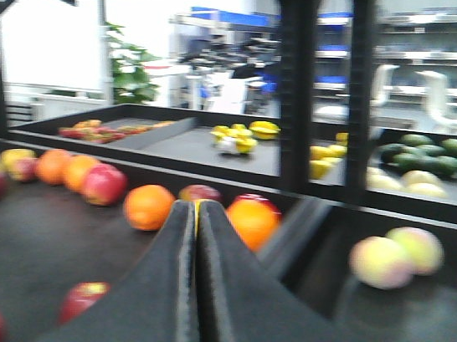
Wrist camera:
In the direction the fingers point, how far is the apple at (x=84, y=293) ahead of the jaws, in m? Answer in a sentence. For the fingertips to be even with the apple at (x=84, y=293), the arm must advance 0.293 m.
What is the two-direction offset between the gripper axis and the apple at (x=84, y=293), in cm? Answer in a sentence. To line the gripper up with the apple at (x=84, y=293) in its own frame, it should move 12.7 cm to the left and 29.2 cm down.
